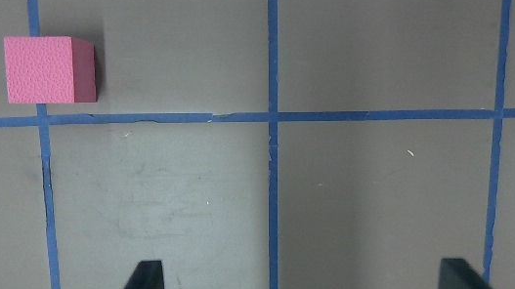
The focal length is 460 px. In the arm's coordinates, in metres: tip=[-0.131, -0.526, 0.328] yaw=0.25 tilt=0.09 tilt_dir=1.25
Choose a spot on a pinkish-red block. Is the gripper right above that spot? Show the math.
Pinkish-red block: pixel (50, 69)
Going straight down, the gripper lands at: (271, 151)
Error right in the image ~ -0.200 m
Error up in the image ~ 0.085 m
Image right, in the arm's axes = (cos(yaw), sin(yaw)) = (cos(0.25), sin(0.25)) = (0.969, 0.247)
Image up, in the arm's axes = (-sin(yaw), cos(yaw)) = (-0.247, 0.969)
Move = error right * image right + error up * image up = -0.200 * (0.969, 0.247) + 0.085 * (-0.247, 0.969) = (-0.215, 0.033) m
Target = tip + move = (-0.131, -0.526) + (-0.215, 0.033) = (-0.346, -0.493) m
Distance to move = sqrt((-0.215)**2 + 0.033**2) = 0.218 m
Lined up (within 0.02 m)? 0.218 >= 0.02, so no
